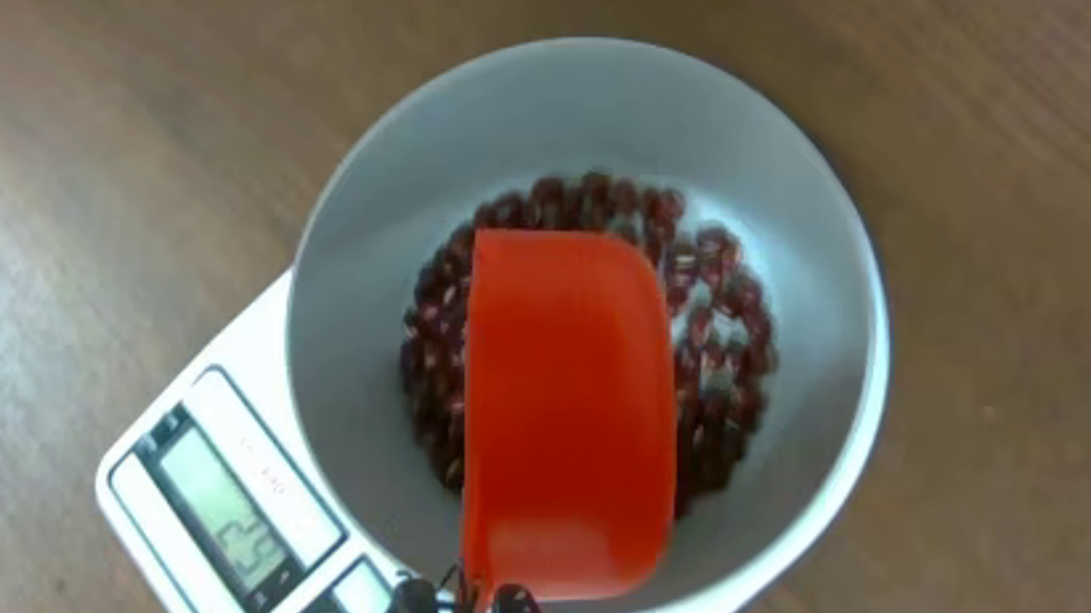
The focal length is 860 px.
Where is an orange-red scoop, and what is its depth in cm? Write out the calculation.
Location: (572, 364)
Endpoints: (566, 598), (572, 235)
Size in the image = sqrt((572 - 566)^2 + (598 - 235)^2) = 363 px
Physical size: about 4.9 cm
Distance from the camera = focal length * physical size / size in the image = 860 * 4.9 / 363 = 11.6 cm
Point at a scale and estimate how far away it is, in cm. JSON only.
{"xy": [269, 577], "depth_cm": 24.8}
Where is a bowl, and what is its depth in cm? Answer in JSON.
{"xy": [572, 104], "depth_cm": 20.0}
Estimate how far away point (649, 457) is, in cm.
10.8
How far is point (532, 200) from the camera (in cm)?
22.2
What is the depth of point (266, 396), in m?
0.254
